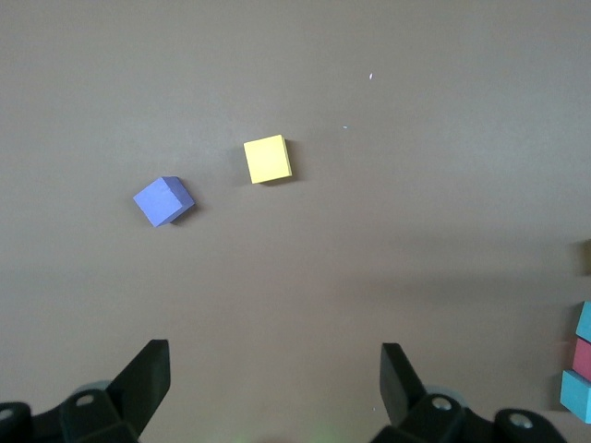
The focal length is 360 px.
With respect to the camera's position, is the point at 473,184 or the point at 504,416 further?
the point at 473,184

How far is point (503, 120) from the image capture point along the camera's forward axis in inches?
22.98

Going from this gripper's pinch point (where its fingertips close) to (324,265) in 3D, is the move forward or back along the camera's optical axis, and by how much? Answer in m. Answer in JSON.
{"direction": "forward", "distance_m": 0.463}

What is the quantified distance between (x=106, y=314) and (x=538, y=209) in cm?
78.8

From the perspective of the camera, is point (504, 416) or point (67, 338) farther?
point (67, 338)

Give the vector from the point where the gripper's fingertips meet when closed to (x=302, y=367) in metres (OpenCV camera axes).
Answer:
(0.018, 0.199, 0.491)

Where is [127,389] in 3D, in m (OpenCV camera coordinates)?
(-0.055, 0.053, 0.115)

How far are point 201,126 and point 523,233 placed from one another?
0.577 m

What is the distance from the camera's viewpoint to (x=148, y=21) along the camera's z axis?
58.9cm

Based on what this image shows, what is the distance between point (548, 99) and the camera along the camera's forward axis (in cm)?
57.6

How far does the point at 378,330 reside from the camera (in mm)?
640

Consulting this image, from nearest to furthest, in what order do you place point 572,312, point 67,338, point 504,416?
point 504,416, point 572,312, point 67,338

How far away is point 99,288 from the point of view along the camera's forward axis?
65.4 centimetres

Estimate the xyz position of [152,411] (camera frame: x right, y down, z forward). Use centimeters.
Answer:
(-5.5, 7.0, 13.4)

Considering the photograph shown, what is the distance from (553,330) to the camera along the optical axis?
625 mm

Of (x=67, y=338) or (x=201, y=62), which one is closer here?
(x=201, y=62)

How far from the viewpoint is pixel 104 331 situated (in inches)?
26.16

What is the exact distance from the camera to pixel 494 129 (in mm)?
586

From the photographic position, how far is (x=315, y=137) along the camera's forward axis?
0.601 m

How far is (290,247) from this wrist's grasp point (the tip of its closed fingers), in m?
0.463

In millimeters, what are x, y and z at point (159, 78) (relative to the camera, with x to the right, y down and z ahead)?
(-235, -248, 600)

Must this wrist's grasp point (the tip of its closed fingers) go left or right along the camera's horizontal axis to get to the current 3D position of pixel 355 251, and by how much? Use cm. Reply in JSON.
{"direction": "right", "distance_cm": 10.9}

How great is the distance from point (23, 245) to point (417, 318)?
72.7 cm

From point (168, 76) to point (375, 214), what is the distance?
421 millimetres

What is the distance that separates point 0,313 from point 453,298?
2.742 ft

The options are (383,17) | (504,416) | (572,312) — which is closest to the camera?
(504,416)

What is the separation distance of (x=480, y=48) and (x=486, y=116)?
108 mm
